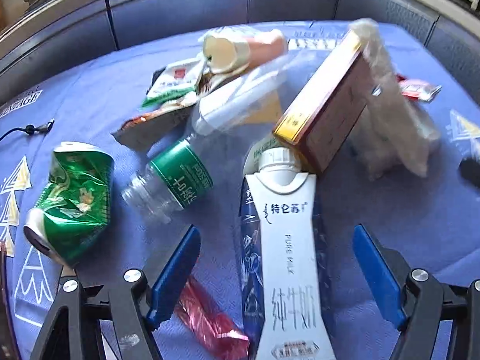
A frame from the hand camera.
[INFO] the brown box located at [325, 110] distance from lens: 13.5 centimetres
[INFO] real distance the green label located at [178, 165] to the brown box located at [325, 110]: 9.4 centimetres
